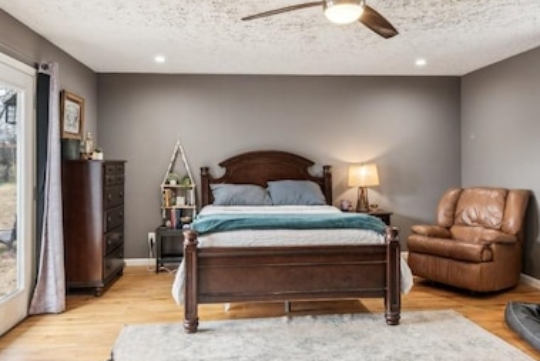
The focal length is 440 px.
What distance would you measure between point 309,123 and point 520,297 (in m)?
3.07

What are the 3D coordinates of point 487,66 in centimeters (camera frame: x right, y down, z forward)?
(267, -140, 522)

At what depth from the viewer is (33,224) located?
12.7ft

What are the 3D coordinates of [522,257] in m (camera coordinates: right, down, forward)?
(2.73, 0.82, 4.68)

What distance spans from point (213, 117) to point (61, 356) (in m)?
3.34

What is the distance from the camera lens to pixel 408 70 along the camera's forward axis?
5.49 metres

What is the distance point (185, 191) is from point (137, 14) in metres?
2.66

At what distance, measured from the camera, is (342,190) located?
5.78 m

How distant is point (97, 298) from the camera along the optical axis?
4315 millimetres

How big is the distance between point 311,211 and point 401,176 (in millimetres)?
1774

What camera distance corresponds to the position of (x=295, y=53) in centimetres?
460

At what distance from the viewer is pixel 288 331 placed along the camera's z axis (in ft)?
11.1

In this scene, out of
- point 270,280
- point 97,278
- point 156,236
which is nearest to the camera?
point 270,280

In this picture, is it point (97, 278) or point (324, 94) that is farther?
point (324, 94)

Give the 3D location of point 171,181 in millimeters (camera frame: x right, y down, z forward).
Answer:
(-1232, 9, 5552)

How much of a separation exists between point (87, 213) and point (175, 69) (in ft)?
6.72

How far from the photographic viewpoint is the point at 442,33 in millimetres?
3919

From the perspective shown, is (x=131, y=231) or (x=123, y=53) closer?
(x=123, y=53)

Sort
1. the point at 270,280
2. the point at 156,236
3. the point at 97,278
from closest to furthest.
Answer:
the point at 270,280 → the point at 97,278 → the point at 156,236

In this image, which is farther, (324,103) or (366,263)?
(324,103)

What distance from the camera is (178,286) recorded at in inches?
135

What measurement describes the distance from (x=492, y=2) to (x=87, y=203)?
397 centimetres

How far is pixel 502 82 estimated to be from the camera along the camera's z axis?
4.95 meters
